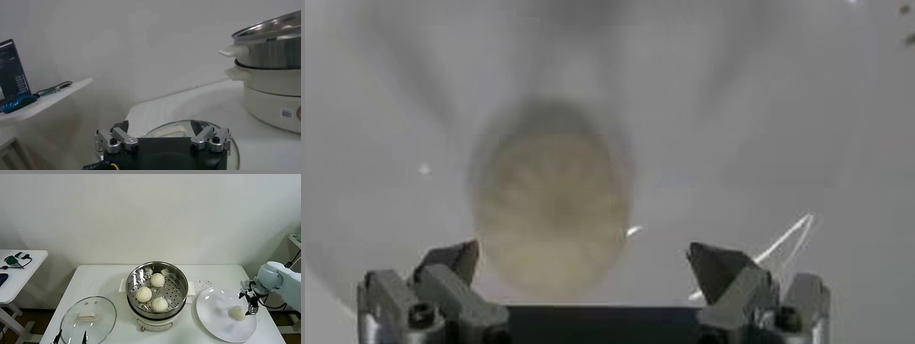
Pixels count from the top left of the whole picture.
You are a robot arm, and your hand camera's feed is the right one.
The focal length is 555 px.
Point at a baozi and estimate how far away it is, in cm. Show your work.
Location: (552, 202)
Opposite edges: (478, 215), (627, 215)
Span in pixels = 627 − 478 = 149 px
True span ≈ 8.1 cm
Depth = focal length × true span / span in pixels = 555 × 8.1 / 149 = 30.2 cm
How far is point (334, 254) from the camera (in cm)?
28.7
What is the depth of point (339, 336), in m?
0.296
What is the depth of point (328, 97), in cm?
27.9
